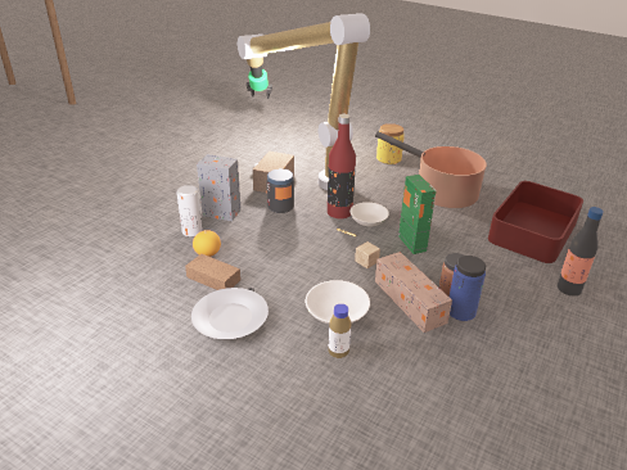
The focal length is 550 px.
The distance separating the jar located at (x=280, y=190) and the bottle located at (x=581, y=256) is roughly 0.80 meters.
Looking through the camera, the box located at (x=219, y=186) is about 1.52 meters away.
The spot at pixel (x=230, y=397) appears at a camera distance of 1.07 meters.
